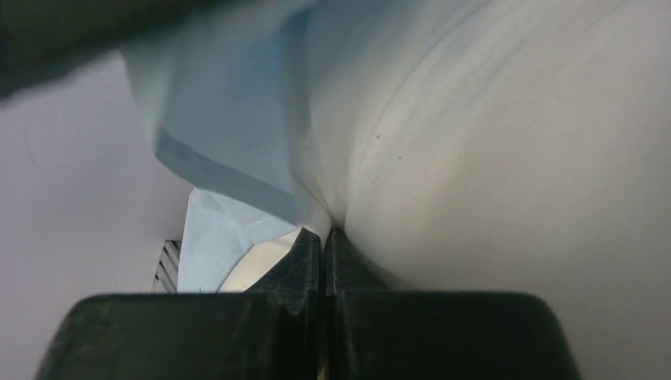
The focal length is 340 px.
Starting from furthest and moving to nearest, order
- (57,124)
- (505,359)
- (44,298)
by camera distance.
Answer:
(44,298)
(57,124)
(505,359)

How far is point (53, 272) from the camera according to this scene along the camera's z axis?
21.54 inches

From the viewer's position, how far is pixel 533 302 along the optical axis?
0.034m

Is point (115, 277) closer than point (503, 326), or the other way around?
point (503, 326)

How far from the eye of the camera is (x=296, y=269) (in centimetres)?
9.5

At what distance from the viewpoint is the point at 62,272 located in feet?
1.821

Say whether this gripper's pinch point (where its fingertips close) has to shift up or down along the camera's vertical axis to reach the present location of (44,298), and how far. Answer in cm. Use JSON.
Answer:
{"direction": "down", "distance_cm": 15.1}

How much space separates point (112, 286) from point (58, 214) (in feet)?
0.557

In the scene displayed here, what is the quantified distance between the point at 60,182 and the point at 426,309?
63.2cm

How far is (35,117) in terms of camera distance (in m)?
0.462

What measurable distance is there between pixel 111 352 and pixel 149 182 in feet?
2.078

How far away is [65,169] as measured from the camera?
0.506 meters

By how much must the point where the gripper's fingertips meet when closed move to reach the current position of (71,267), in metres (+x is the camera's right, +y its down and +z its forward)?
(-0.428, 0.104, 0.412)

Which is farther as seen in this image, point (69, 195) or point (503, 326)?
point (69, 195)

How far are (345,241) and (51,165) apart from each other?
55.9cm

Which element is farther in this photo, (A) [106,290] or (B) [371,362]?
(A) [106,290]

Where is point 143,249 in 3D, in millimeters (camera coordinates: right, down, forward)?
(-347, 103, 629)

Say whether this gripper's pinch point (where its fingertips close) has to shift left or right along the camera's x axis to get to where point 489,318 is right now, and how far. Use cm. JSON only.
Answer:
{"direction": "right", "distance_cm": 1.8}

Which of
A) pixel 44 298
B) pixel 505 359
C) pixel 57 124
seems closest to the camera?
pixel 505 359

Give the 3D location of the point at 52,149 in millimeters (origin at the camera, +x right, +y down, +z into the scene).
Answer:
(-401, -65, 486)

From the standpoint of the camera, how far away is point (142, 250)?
0.628 meters

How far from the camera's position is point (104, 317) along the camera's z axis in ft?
0.108

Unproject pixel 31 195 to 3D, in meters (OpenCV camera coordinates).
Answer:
(-0.435, 0.001, 0.491)

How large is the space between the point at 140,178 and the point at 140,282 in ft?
0.691

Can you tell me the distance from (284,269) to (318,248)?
0.89 inches

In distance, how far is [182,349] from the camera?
3.1 centimetres

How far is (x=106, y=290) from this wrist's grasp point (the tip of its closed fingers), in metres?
0.634
